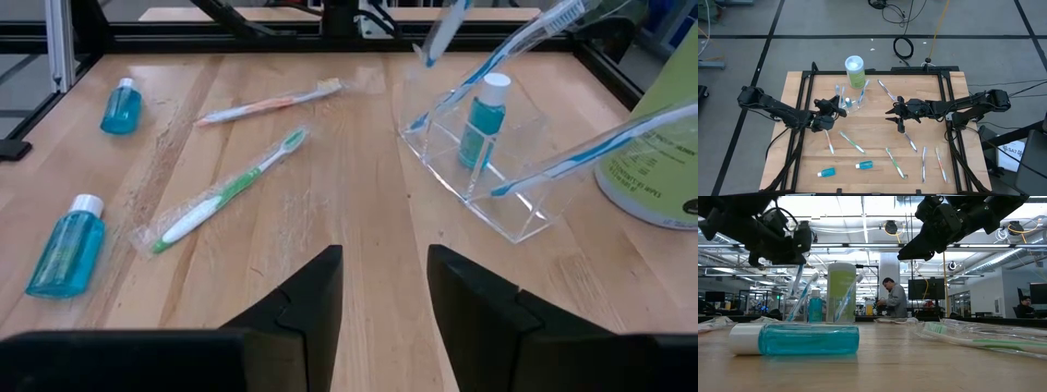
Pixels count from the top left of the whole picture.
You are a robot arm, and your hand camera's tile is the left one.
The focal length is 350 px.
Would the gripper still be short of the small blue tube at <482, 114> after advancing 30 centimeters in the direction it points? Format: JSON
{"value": false}
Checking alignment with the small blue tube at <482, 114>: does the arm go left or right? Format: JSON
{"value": "right"}
